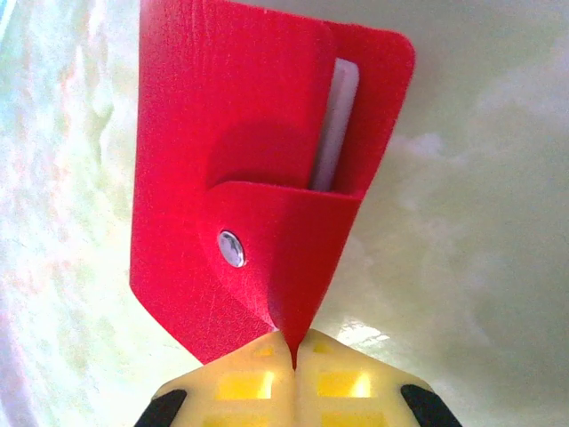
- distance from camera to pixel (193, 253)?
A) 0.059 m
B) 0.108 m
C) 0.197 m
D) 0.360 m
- B)
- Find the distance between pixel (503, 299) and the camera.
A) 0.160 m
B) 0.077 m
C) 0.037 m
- B)
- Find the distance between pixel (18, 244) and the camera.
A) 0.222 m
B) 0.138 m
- A)
